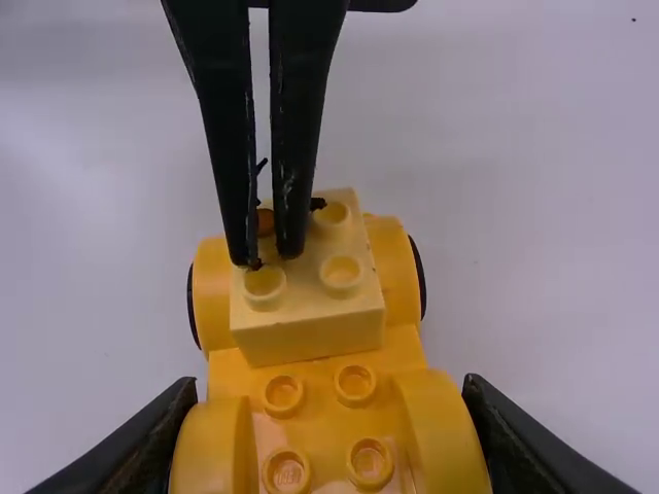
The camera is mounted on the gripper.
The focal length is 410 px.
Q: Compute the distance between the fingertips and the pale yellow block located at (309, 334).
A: 20 mm
